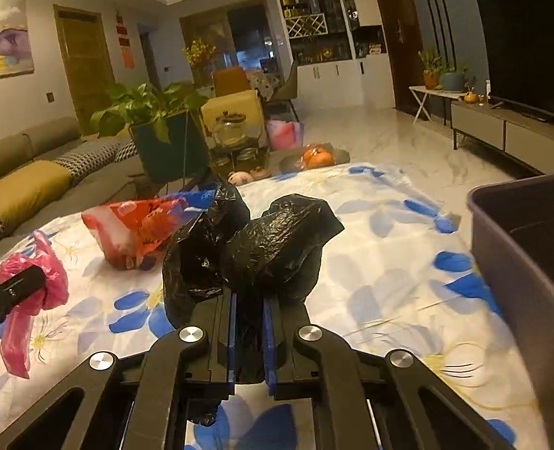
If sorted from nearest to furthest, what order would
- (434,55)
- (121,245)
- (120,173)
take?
(121,245) < (120,173) < (434,55)

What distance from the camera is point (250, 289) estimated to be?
10.3cm

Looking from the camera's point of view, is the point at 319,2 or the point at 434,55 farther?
the point at 319,2

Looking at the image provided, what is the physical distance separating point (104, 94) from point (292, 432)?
147.11 inches

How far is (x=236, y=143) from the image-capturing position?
1.044 meters

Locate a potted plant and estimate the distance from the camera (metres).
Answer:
(155,123), 0.543 metres

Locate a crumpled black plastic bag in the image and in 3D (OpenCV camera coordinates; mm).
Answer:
(274, 247), at (-1, 8, 109)

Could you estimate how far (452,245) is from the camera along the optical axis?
253 millimetres

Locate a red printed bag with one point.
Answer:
[136, 228]

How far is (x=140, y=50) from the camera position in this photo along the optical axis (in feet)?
11.942

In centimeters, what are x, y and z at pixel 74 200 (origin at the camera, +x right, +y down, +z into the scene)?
(-107.4, -11.8, 130.3)

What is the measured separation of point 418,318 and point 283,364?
0.483ft

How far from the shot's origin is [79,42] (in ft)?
7.439

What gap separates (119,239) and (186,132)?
39.0cm

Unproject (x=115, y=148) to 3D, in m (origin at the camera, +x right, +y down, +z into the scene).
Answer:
(-1.275, -0.597, 2.036)

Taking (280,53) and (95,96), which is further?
(280,53)

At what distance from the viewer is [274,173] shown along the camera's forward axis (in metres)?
0.873

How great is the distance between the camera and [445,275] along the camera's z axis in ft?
0.704

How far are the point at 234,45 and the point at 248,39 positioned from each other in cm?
26.1

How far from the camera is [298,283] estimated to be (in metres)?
0.109
